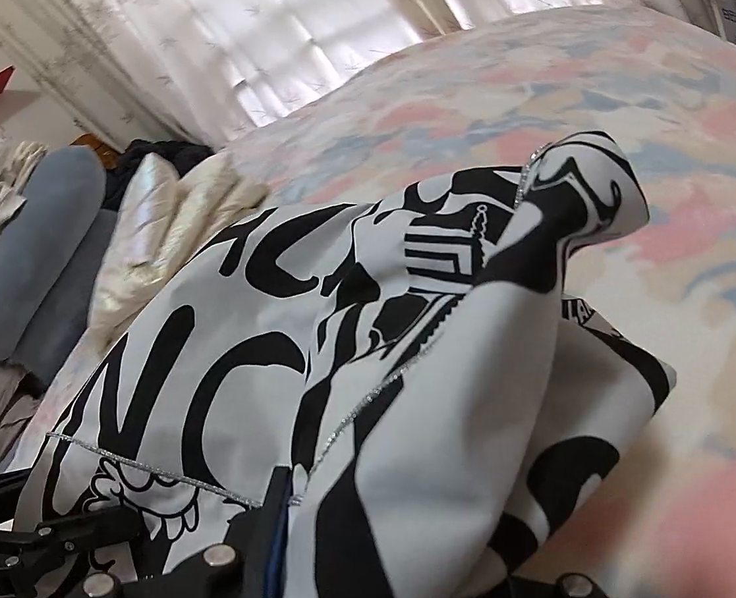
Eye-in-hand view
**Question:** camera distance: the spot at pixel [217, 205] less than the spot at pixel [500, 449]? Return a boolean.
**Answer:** false

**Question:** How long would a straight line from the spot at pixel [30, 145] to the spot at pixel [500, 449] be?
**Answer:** approx. 53.2 inches

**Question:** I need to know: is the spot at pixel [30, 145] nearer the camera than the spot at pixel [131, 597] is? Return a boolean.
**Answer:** false

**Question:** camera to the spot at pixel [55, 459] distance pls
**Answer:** approx. 6.2 inches

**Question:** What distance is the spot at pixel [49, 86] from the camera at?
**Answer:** approx. 47.9 inches

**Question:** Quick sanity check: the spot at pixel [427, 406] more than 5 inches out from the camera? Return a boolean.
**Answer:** false

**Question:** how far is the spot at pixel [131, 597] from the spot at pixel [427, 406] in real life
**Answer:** approx. 2.7 inches

